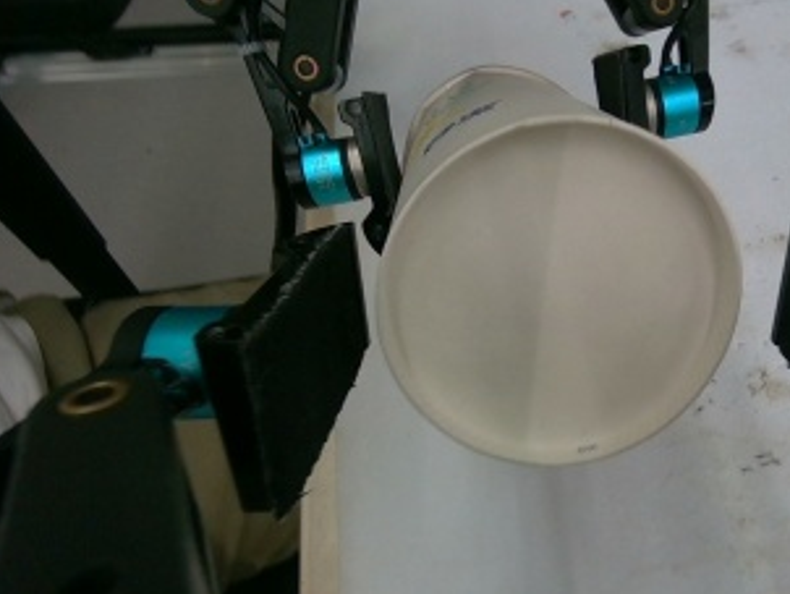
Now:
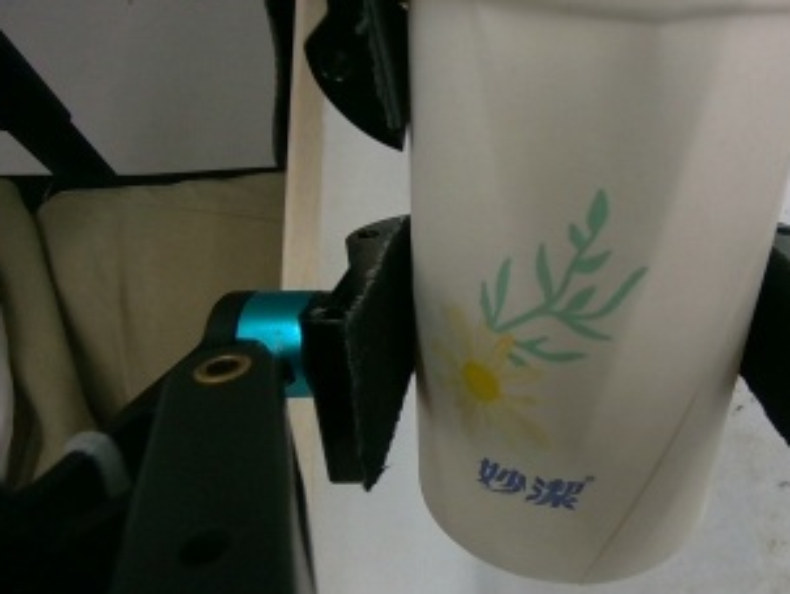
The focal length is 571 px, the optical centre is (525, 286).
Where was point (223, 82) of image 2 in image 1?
[232, 212]
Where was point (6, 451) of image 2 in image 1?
hidden
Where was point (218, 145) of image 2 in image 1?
[227, 268]
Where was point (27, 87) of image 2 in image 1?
[72, 220]
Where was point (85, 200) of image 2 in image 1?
[122, 306]
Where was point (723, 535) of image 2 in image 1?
[697, 518]
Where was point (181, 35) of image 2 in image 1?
[194, 175]
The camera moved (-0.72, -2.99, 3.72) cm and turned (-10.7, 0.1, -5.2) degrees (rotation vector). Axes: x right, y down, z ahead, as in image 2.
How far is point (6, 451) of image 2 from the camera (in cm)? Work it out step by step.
Same point in image 1: hidden, so can't triangulate
Depth ≈ 24.3 cm
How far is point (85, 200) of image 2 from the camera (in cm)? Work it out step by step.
Same point in image 1: (122, 306)
Lens distortion: small
Corrected for the turn = (122, 306) rotated by (10.7, -0.1, 5.2) degrees = (118, 161)
Parallax in y = 161 − 200 = -39 px
Pixels from centre = 161 − 286 = -125 px
Depth = (focal length × move down − pixels from centre × move ahead) ÷ parallax = (571 × (-2.99) − (-125) × 3.72) ÷ (-39) = (-1707.29 − (-465)) ÷ (-39) = -1242.29 ÷ (-39) = 31.9 cm
